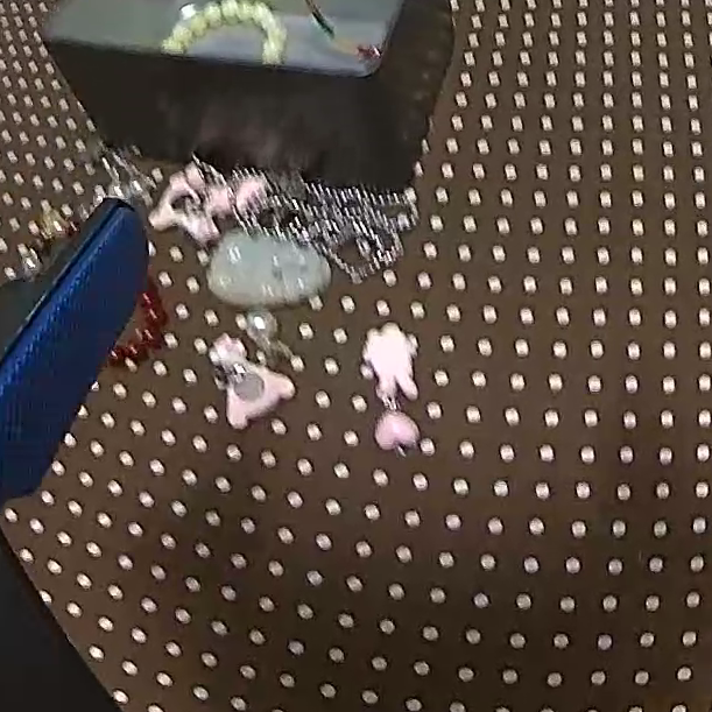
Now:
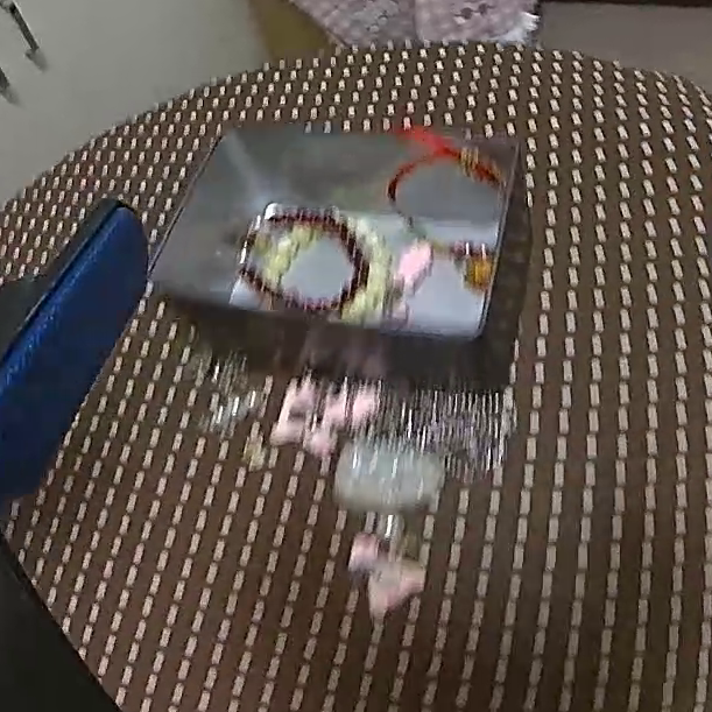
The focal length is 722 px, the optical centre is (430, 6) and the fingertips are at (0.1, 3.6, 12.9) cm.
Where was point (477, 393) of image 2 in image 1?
[375, 191]
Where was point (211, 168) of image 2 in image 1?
out of view
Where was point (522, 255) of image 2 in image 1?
[438, 57]
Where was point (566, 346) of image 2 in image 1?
[477, 168]
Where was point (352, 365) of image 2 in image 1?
[245, 150]
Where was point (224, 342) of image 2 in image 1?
[119, 137]
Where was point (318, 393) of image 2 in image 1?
[206, 180]
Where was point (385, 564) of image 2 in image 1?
[251, 366]
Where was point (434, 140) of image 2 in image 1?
out of view
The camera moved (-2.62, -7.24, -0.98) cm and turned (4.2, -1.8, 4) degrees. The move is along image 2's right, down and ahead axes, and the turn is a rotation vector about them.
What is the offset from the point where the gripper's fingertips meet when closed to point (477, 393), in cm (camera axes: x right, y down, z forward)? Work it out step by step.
In image 1: (375, 191)
Lens distortion: too large to triangulate
Depth ≈ 26.4 cm
Right of the camera ≈ 1.9 cm
Down from the camera ≈ 15.8 cm
From the fingertips = (right, down, depth) - fingertips = (1.9, 15.8, 26.4) - (0.1, 3.6, 12.9) = (1.8, 12.2, 13.5) cm
Between the fingers? no
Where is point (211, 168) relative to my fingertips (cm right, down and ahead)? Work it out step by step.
In image 1: out of view, so can't triangulate
Depth ≈ 31.6 cm
Right of the camera ≈ -10.1 cm
Down from the camera ≈ 7.5 cm
From the fingertips = (right, down, depth) - fingertips = (-10.1, 7.5, 31.6) - (0.1, 3.6, 12.9) = (-10.2, 3.9, 18.7) cm
Between the fingers? no
